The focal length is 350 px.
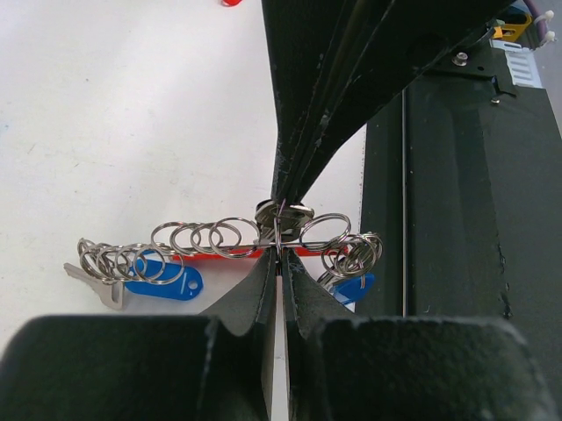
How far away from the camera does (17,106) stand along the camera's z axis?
0.973 ft

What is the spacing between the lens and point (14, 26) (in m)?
0.348

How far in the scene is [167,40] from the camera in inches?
13.66

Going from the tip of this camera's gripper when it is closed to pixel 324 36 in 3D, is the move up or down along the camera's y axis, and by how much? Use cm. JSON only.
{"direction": "up", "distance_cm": 5.7}

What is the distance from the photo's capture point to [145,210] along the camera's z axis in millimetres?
252

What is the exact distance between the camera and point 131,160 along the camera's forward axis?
0.899 ft

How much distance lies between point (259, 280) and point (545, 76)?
38.6 centimetres

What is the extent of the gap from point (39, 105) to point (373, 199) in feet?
0.975

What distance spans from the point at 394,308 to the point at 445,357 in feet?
0.690

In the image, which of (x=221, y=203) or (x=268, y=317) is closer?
(x=268, y=317)

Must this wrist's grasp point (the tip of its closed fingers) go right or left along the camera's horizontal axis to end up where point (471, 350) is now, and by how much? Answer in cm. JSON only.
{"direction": "right", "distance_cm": 1.9}

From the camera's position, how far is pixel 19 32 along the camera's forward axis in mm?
344

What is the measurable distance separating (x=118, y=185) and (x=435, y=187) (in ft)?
0.807

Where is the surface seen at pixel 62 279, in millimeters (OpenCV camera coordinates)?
(-145, 42, 225)

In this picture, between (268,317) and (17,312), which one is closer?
(268,317)

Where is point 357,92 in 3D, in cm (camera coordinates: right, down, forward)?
(1.9, -3.1, 8.6)

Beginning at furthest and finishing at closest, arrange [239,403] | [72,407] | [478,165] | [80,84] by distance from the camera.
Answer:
[80,84]
[478,165]
[239,403]
[72,407]

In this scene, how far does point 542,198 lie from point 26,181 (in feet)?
1.306

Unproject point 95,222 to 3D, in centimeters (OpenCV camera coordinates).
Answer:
(-13.5, 0.5, 24.6)

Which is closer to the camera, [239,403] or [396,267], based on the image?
[239,403]

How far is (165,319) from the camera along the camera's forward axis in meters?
0.034

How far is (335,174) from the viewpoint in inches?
10.88

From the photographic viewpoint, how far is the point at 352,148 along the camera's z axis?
29.1 cm

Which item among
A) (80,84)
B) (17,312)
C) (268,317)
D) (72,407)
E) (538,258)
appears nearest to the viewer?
(72,407)

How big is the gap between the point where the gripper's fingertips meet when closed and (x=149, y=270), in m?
0.081

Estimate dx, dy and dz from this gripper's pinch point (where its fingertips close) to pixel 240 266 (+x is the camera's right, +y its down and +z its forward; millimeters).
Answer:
(-27, 17, 85)

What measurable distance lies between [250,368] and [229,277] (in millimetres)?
180
